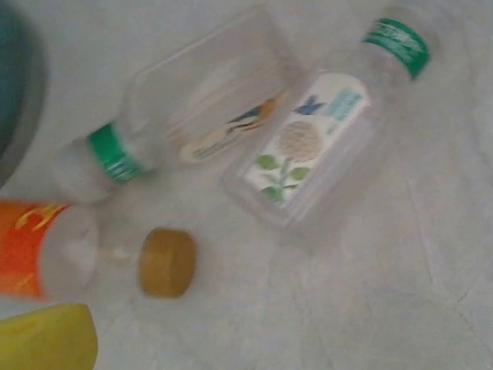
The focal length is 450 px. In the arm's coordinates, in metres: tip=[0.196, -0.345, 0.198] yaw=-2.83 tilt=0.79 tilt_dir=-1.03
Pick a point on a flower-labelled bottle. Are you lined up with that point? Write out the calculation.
Flower-labelled bottle: pixel (301, 168)
Where the gripper would land if it went straight down: (367, 311)
Offset right in the picture ≈ -0.025 m
Offset up in the picture ≈ 0.070 m
Picture right, in the arm's axes = (cos(yaw), sin(yaw)) = (cos(-2.83), sin(-2.83)) = (-0.952, -0.307)
Picture up, in the arm's axes = (-sin(yaw), cos(yaw)) = (0.307, -0.952)
Move = offset right × picture right + offset up × picture up = -0.025 × (-0.952, -0.307) + 0.070 × (0.307, -0.952) = (0.045, -0.059) m
New position = tip + move = (0.196, -0.345) + (0.045, -0.059) = (0.241, -0.404) m
Length of the move = √(0.045² + (-0.059)²) = 0.074 m
Lined up (within 0.02 m)? 0.074 ≥ 0.02, so no
